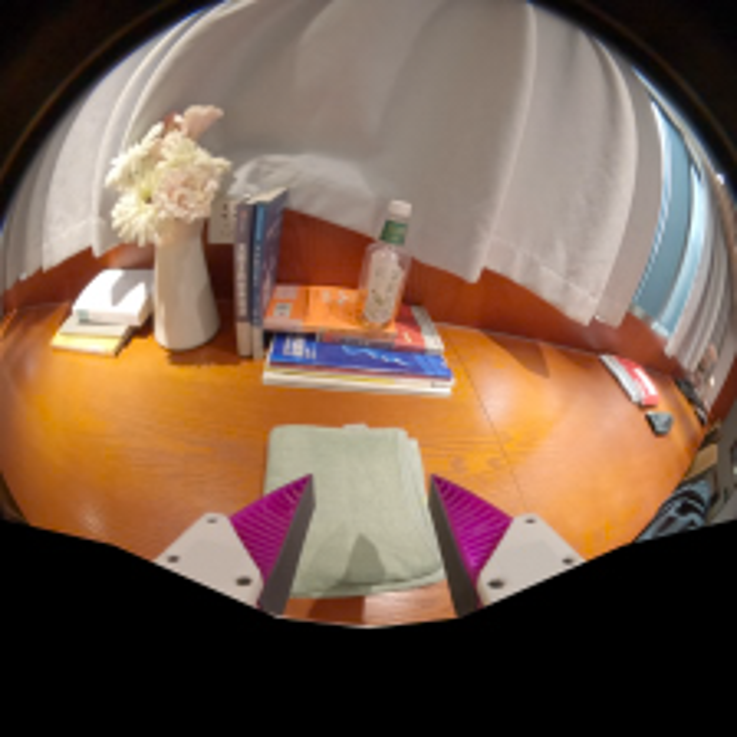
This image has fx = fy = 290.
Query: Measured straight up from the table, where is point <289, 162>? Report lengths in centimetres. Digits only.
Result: 28.9
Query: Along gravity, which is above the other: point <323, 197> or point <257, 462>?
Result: point <323, 197>
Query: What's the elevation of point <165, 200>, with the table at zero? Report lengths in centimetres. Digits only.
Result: 25.7
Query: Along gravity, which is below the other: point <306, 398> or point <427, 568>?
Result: point <306, 398>
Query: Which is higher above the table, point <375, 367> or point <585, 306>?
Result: point <585, 306>
